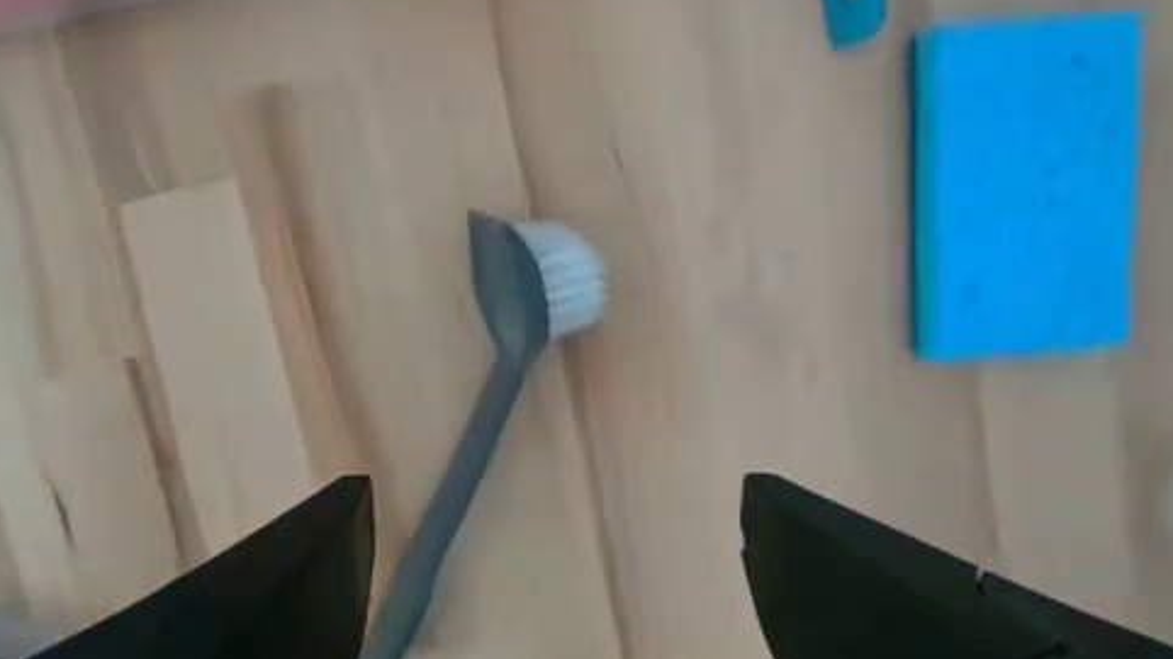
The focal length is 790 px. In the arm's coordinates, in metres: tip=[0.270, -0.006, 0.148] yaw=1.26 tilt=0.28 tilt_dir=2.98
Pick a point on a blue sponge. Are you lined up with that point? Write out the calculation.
Blue sponge: pixel (1025, 81)
Where the gripper would land: (545, 402)
Offset right in the picture ≈ 0.148 m
Offset up in the picture ≈ 0.100 m
Picture right, in the arm's axes = (cos(yaw), sin(yaw)) = (cos(1.26), sin(1.26)) = (0.306, 0.952)
Picture up, in the arm's axes = (-sin(yaw), cos(yaw)) = (-0.952, 0.306)
Move = offset right × picture right + offset up × picture up = 0.148 × (0.306, 0.952) + 0.100 × (-0.952, 0.306) = (-0.050, 0.171) m
Goal = tip + move = (0.270, -0.006) + (-0.050, 0.171) = (0.220, 0.165) m
Length of the move = √((-0.050)² + 0.171²) = 0.178 m
Lined up (within 0.02 m)? 0.178 ≥ 0.02, so no
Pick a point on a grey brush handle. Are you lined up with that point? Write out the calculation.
Grey brush handle: pixel (407, 599)
Where the gripper would land: (545, 402)
Offset right in the picture ≈ -0.048 m
Offset up in the picture ≈ -0.069 m
Picture right, in the arm's axes = (cos(yaw), sin(yaw)) = (cos(1.26), sin(1.26)) = (0.306, 0.952)
Picture up, in the arm's axes = (-sin(yaw), cos(yaw)) = (-0.952, 0.306)
Move = offset right × picture right + offset up × picture up = -0.048 × (0.306, 0.952) + (-0.069) × (-0.952, 0.306) = (0.051, -0.067) m
Goal = tip + move = (0.270, -0.006) + (0.051, -0.067) = (0.321, -0.073) m
Length of the move = √(0.051² + (-0.067)²) = 0.084 m
Lined up (within 0.02 m)? 0.084 ≥ 0.02, so no
